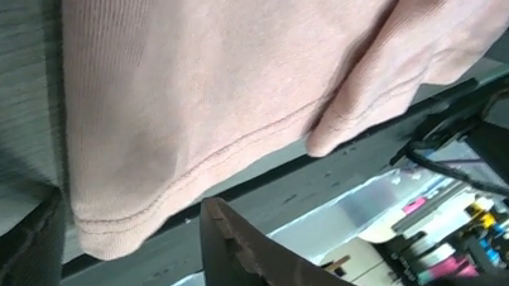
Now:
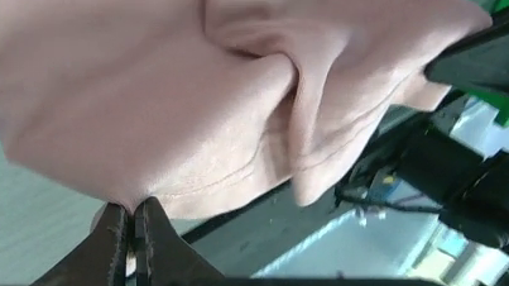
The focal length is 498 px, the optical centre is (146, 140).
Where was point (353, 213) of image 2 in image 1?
[396, 171]
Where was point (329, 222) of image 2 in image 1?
[371, 178]
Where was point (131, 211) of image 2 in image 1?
on the gripper
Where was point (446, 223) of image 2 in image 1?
out of view
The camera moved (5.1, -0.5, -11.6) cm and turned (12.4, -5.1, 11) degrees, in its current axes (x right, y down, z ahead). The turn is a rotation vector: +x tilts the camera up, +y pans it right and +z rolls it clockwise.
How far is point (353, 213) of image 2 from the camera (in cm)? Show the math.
Match in image 1: (396, 171)
Lens distortion: small
With the camera's turn undone = (396, 171) rotated by (-12.4, 5.1, -11) degrees = (474, 229)
Parallax in x = 474 - 353 = 121 px
Pixels from centre = 474 - 146 = 328 px
Depth = (focal length * move right - pixels from centre * move ahead) / parallax = (498 * 5.1 - 328 * (-11.6)) / 121 = (2539.8 - (-3804.8)) / 121 = 6344.6 / 121 = 52.4 cm
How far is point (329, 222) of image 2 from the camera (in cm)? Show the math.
Match in image 1: (371, 178)
Lens distortion: small
With the camera's turn undone = (371, 178) rotated by (-12.4, 5.1, -11) degrees = (449, 241)
Parallax in x = 449 - 329 = 120 px
Pixels from centre = 449 - 146 = 303 px
Depth = (focal length * move right - pixels from centre * move ahead) / parallax = (498 * 5.1 - 303 * (-11.6)) / 120 = (2539.8 - (-3514.8)) / 120 = 6054.6 / 120 = 50.5 cm
